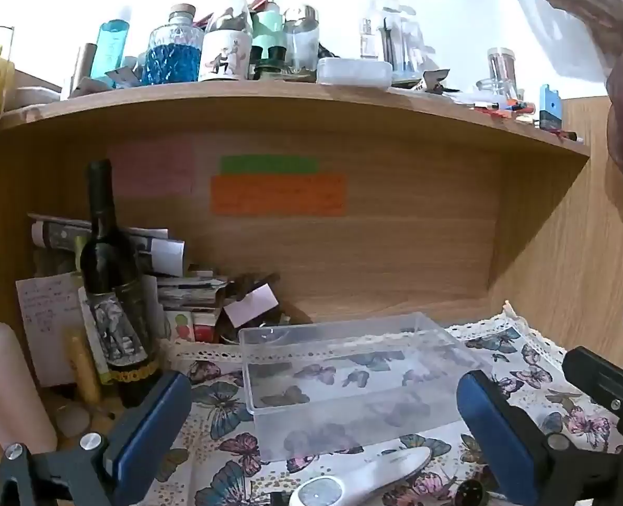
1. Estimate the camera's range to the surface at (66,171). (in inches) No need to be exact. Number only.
16
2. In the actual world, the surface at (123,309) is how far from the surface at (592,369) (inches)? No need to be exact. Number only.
15
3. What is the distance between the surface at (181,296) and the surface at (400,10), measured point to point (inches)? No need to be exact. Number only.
22
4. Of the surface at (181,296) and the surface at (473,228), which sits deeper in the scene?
surface at (473,228)
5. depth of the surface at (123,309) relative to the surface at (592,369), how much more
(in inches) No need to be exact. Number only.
8
